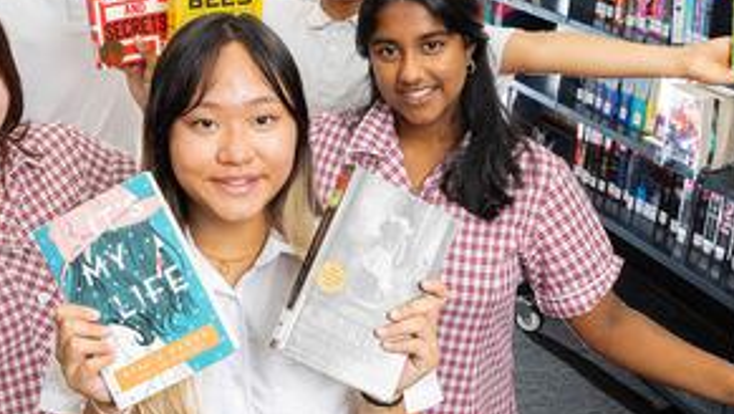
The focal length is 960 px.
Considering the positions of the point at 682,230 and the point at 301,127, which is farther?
the point at 682,230

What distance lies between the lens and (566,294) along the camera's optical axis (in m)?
1.75

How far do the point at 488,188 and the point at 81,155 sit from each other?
2.35 ft

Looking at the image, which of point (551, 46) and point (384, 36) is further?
point (551, 46)

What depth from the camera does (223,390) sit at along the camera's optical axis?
4.11 ft

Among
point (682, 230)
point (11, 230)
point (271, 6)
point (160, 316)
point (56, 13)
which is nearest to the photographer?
point (160, 316)

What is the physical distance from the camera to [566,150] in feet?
14.6

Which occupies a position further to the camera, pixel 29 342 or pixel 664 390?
pixel 664 390

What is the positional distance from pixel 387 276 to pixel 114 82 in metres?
1.33

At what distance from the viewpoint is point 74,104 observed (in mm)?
2235

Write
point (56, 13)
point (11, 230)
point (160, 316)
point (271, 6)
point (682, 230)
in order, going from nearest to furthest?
point (160, 316) → point (11, 230) → point (56, 13) → point (271, 6) → point (682, 230)

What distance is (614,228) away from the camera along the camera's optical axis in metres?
3.94

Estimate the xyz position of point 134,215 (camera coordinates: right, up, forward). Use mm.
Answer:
(-279, -11, 1131)

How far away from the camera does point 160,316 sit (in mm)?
1130

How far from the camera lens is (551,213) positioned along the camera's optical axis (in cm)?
170

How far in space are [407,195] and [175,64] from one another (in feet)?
1.12

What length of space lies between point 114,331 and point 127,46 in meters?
0.81

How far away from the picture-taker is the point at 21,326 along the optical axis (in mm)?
1508

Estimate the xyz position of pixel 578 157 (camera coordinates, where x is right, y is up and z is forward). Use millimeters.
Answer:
(881, 213, 4276)

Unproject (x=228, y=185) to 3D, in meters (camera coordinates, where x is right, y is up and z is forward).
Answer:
(-0.18, 0.03, 1.22)

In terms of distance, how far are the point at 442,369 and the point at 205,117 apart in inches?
29.1

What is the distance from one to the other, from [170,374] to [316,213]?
0.35 m

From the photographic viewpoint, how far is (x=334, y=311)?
1.17m
